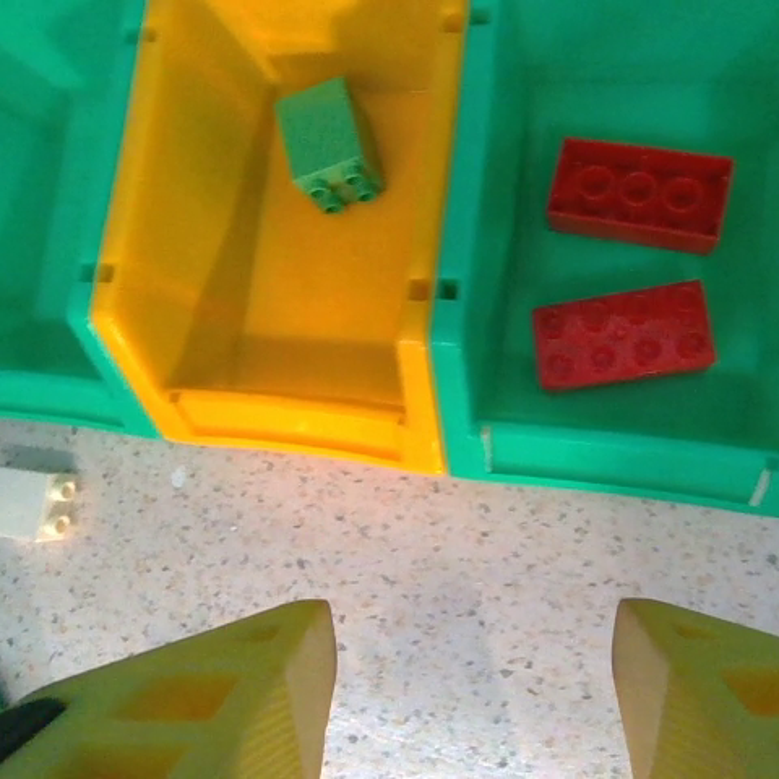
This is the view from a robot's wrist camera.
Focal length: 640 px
Reading across the image the way English is read, which one comes earlier, the green lego near [328, 145] or the white lego near [23, 503]? Answer: The white lego
If the arm must approach the white lego near [23, 503] from the side without crossing over the red lego near [646, 195] in the image, should it come from the right or left? Answer: Left
Would swinging the camera right bring the red lego near [646, 195] closer to the middle of the image? Answer: Yes
The yellow-orange bin near [260, 317] would fall on which page of a book spread, right or left, if the image is printed mirrored? Answer: Right
Sideways bump of the green lego near [328, 145] with the gripper: trailing edge is left or right, camera view? Answer: Right
